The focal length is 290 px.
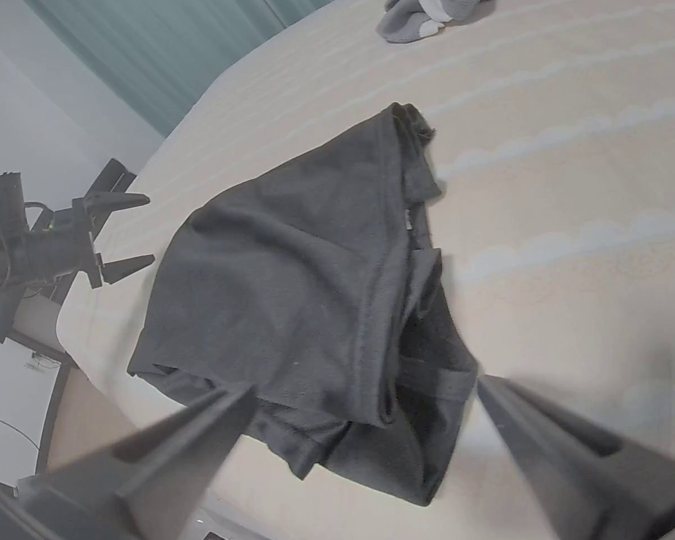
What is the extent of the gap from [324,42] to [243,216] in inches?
20.07

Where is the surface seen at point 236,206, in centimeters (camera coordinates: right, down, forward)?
(-9.0, -5.5, 24.8)

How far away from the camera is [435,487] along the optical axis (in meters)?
0.099

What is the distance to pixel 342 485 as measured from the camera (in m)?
0.122

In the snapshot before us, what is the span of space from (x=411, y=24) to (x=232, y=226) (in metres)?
0.346

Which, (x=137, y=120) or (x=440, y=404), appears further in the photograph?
(x=137, y=120)

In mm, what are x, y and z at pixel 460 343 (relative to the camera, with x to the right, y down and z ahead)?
(54, 33, 121)

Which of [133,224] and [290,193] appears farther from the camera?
[133,224]

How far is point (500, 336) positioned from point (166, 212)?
540mm

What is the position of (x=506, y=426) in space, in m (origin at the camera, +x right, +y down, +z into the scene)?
(0.051, 0.049, 0.076)

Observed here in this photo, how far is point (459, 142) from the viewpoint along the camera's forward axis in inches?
6.99

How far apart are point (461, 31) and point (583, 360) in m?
0.350

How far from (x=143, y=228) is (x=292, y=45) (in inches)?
24.87

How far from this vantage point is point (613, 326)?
87 mm

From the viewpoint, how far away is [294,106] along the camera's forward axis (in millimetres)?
378

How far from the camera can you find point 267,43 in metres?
1.058

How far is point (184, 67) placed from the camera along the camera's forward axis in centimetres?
162.5

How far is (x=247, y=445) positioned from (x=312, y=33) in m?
0.884

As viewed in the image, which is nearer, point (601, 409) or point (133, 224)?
point (601, 409)

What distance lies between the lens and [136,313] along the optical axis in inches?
13.64

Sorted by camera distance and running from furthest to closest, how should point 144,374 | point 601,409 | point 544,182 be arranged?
point 144,374, point 544,182, point 601,409

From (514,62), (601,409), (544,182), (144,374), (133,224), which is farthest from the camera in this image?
(133,224)

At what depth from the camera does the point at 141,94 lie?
1876 mm
